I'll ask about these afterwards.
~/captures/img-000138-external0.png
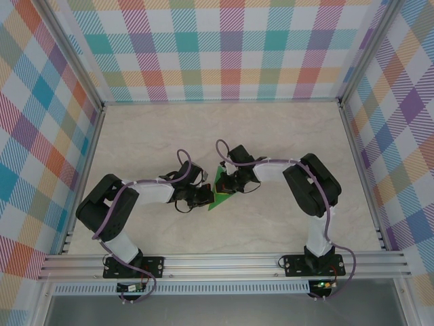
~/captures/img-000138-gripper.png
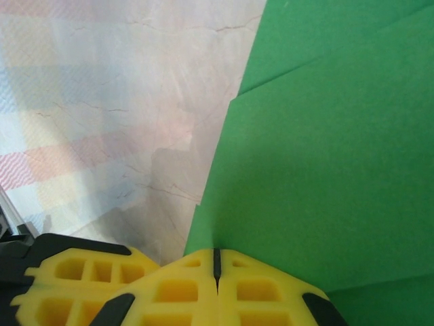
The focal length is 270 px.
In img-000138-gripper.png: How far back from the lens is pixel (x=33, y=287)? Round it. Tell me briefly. Relative to the camera, pixel (x=33, y=287) sits at a depth of 9 centimeters.
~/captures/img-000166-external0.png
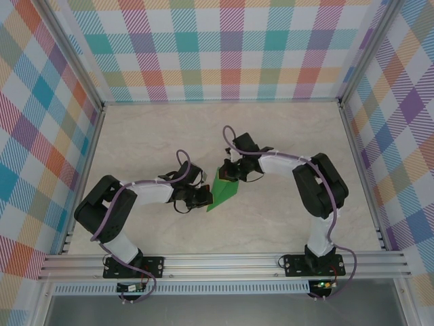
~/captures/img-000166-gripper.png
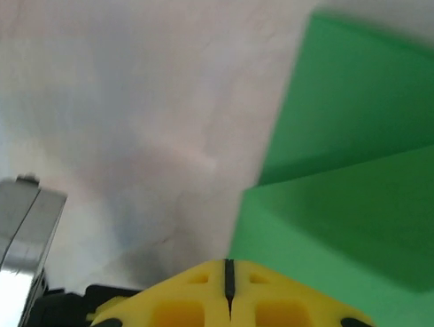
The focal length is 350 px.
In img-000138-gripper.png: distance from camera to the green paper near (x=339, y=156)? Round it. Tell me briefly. Seen from the camera, the green paper near (x=339, y=156) lies at a depth of 6 centimeters.
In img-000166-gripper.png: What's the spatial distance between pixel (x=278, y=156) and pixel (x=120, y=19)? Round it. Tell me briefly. The distance from pixel (x=278, y=156) to pixel (x=120, y=19) is 10 centimeters.
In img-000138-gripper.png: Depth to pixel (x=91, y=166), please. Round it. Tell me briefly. Relative to the camera, pixel (x=91, y=166) sits at a depth of 16 centimeters.
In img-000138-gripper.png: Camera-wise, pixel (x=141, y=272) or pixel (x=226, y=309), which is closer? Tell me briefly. Of the two, pixel (x=141, y=272) and pixel (x=226, y=309), the one nearest the camera is pixel (x=226, y=309).
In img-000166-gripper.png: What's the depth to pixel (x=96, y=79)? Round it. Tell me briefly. The distance between the lens and pixel (x=96, y=79) is 19 centimeters.
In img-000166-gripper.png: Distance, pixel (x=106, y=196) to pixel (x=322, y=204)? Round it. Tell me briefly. The Euclidean distance from pixel (x=106, y=196) to pixel (x=322, y=204) measures 16 centimeters.
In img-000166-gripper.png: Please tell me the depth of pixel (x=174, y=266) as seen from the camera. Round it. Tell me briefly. Relative to the camera, pixel (x=174, y=266) sits at a depth of 19 centimeters.
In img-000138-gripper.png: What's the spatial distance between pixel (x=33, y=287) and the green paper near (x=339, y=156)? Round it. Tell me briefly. The estimated distance from the green paper near (x=339, y=156) to pixel (x=33, y=287) is 11 centimeters.
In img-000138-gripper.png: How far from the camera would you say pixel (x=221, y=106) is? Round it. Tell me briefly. Relative to the camera, pixel (x=221, y=106) sits at a depth of 8 centimeters.
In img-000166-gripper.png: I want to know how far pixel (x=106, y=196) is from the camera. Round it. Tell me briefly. Looking through the camera, pixel (x=106, y=196) is about 22 centimeters away.
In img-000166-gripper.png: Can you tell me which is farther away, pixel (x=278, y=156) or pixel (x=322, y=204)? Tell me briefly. Comparing pixel (x=322, y=204) and pixel (x=278, y=156), the more distant object is pixel (x=278, y=156).
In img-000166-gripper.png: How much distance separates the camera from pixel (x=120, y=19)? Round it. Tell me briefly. Measured from the camera, pixel (x=120, y=19) is 16 centimeters away.
